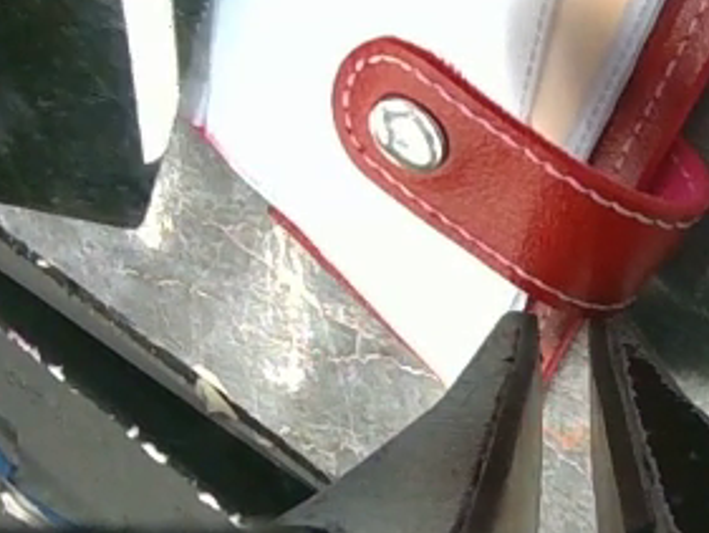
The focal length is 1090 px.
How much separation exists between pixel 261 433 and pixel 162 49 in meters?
0.10

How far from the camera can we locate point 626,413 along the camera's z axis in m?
0.10

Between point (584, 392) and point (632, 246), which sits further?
point (584, 392)

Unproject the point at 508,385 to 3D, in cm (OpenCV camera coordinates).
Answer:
(1.6, 1.2, 11.2)

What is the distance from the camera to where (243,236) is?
212 millimetres

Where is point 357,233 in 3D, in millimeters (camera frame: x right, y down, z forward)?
(1, -5, 170)

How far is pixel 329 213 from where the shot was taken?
173mm

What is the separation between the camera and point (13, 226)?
0.29 meters

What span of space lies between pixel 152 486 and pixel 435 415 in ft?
0.65

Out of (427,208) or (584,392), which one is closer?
(427,208)

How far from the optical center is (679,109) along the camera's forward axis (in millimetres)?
119

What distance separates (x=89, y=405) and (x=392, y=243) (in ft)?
0.51

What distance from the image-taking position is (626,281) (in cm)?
12.3

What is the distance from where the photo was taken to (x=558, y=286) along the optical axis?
12.5cm

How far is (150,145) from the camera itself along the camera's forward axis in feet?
0.61

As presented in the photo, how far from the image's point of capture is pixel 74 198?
194 mm

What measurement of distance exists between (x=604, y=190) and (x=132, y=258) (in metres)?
0.15

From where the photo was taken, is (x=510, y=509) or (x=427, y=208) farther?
(x=427, y=208)

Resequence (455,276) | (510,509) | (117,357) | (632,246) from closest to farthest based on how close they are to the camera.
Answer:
1. (510,509)
2. (632,246)
3. (455,276)
4. (117,357)

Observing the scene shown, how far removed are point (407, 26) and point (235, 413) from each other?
12.4 cm

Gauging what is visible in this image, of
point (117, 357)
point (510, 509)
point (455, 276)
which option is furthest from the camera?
point (117, 357)

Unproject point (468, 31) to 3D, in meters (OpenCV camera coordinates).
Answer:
(0.014, -0.030, 0.137)
